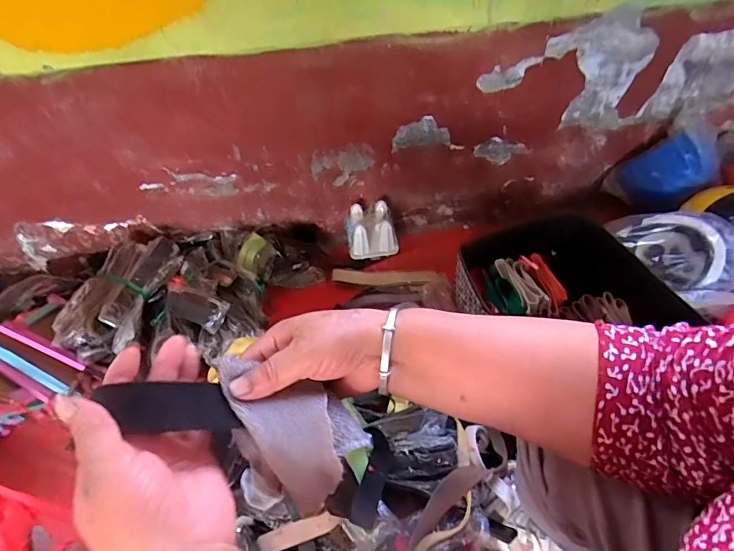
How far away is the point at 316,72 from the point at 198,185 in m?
0.39

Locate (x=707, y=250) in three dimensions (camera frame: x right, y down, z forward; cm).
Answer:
(70.9, -5.2, 91.8)

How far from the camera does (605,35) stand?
2.972 feet

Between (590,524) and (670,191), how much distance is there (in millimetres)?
1002

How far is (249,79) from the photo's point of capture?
0.88 meters

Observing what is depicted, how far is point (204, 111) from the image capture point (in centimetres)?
91.5

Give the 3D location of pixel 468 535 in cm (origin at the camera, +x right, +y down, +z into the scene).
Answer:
(14.6, 37.1, 63.0)

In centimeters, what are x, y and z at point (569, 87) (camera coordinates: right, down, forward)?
(45.4, -42.1, 98.9)

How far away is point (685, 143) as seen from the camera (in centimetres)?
105.9

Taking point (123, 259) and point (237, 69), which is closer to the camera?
point (237, 69)

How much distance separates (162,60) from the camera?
33.28 inches

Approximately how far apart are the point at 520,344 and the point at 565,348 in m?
0.03

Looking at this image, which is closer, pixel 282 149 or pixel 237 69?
pixel 237 69

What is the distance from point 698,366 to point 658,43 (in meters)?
0.95

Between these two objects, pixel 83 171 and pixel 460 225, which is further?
pixel 460 225

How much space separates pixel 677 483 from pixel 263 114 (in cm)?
90.6

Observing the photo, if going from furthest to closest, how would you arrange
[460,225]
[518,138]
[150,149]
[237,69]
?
[460,225] → [518,138] → [150,149] → [237,69]

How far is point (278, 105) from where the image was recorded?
0.92 metres

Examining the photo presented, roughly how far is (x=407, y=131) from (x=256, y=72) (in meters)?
0.35

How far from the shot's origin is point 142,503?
22.7 centimetres

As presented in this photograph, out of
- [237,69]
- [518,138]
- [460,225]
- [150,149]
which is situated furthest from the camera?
[460,225]

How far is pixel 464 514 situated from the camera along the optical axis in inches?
24.71

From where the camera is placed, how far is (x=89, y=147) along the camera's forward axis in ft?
3.07
